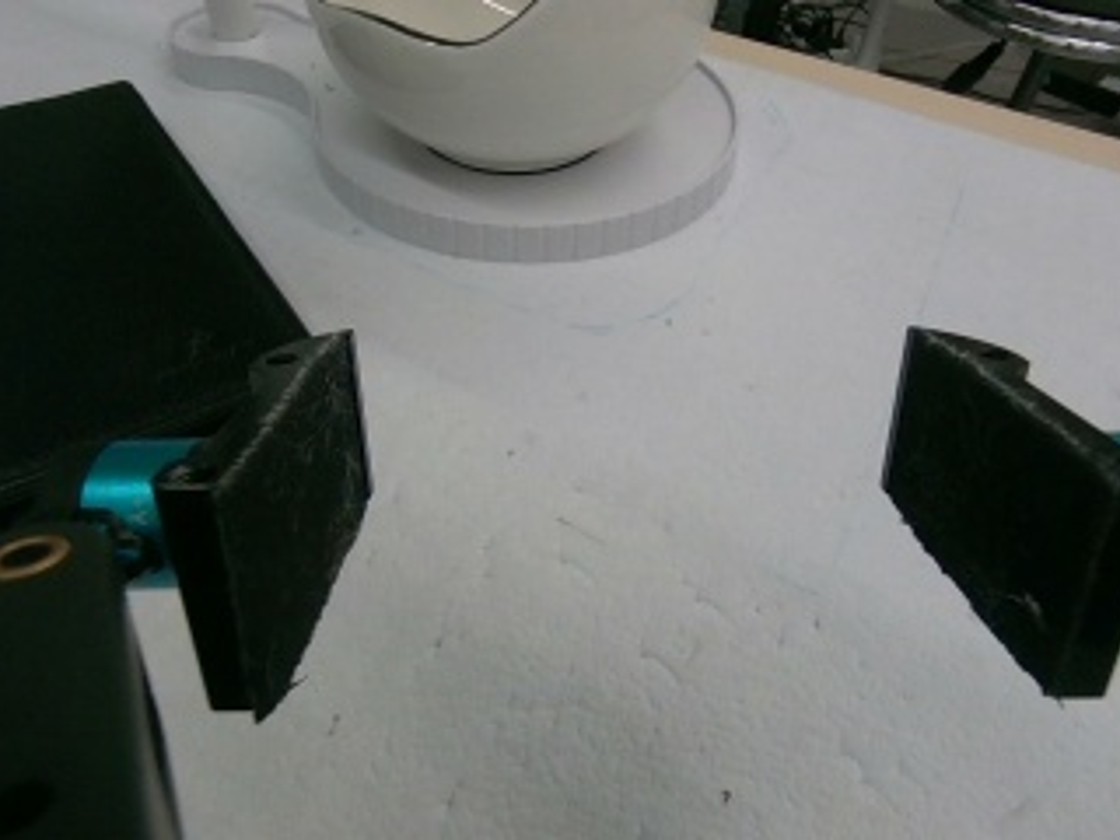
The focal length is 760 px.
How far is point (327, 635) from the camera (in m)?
0.171
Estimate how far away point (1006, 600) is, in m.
0.089
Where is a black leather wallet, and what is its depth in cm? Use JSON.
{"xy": [89, 306], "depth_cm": 21.0}
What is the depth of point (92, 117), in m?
0.276
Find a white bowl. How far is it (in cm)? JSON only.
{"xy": [512, 82], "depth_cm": 21.8}
